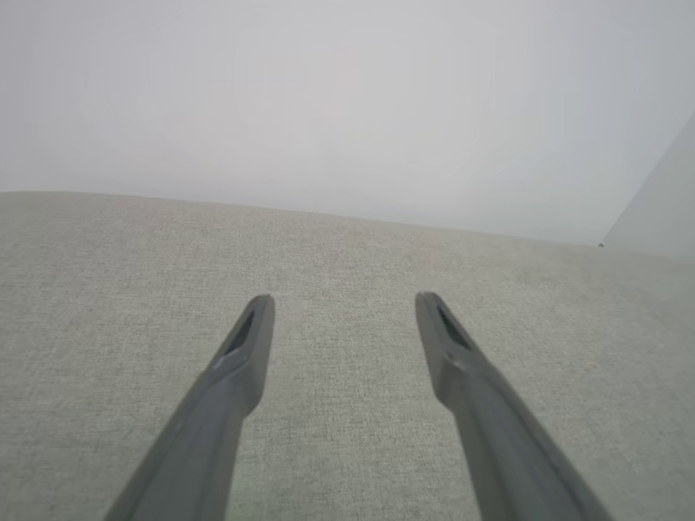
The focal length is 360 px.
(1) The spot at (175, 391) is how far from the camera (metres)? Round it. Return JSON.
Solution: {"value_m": 0.19}
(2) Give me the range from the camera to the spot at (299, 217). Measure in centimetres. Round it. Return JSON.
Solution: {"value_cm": 36}
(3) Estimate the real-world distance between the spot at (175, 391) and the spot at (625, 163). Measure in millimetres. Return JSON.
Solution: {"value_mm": 778}
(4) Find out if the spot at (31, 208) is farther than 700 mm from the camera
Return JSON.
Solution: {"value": false}
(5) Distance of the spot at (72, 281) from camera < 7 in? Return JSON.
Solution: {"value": false}
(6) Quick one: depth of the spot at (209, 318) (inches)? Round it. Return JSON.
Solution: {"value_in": 9}
